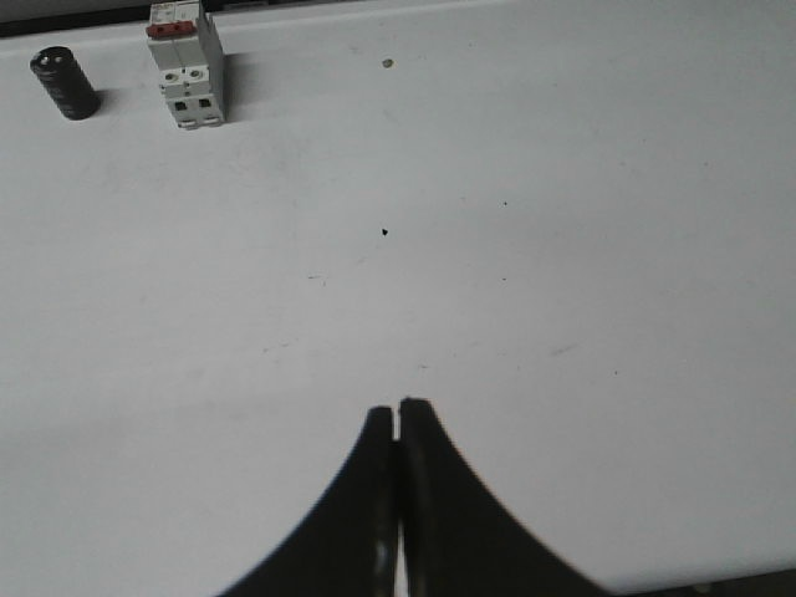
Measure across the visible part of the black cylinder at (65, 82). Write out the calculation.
Physical size ≈ 2.9 cm
Endpoints: (50, 94), (82, 71)
Apparent size = √((82 - 50)² + (94 - 71)²) = 39 px
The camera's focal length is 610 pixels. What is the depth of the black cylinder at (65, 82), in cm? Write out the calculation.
Distance = focal length × physical size / apparent size = 610 × 2.9 / 39 = 45.4 cm
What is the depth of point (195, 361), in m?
0.369
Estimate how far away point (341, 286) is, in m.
0.392
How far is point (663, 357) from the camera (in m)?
0.358
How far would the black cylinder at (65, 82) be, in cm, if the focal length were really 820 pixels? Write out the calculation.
Distance = focal length × physical size / apparent size = 820 × 2.9 / 39 = 61.0 cm
